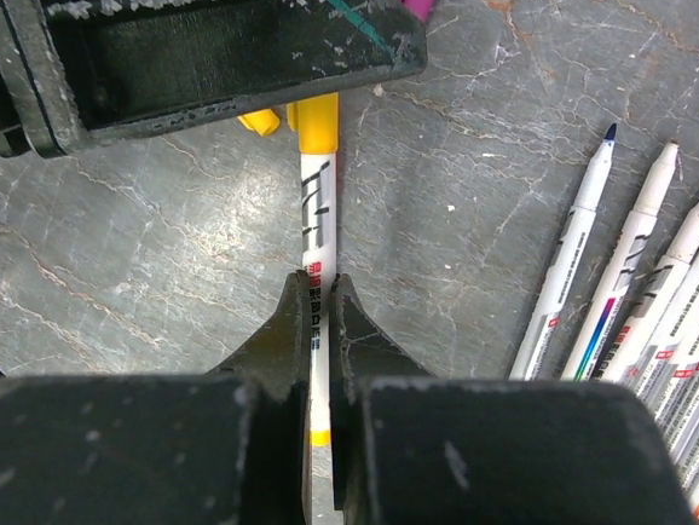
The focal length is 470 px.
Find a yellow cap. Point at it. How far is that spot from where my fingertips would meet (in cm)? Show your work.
Where the fingertips would meet: pixel (323, 289), depth ≈ 14.9 cm
Yellow cap: pixel (263, 122), depth ≈ 20.6 cm
Forward = object depth − fingertip depth = 20.6 − 14.9 = 5.7 cm
Right of the fingertips ≈ -2.7 cm
Down from the fingertips ≈ -6.6 cm
Straight-line distance = √(forward² + right² + down²) = √(5.7² + (-2.7)² + (-6.6)²) = 9.1 cm
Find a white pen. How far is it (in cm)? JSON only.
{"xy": [641, 219], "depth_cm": 18.5}
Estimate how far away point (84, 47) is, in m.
0.086
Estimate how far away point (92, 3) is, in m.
0.085
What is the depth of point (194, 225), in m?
0.226
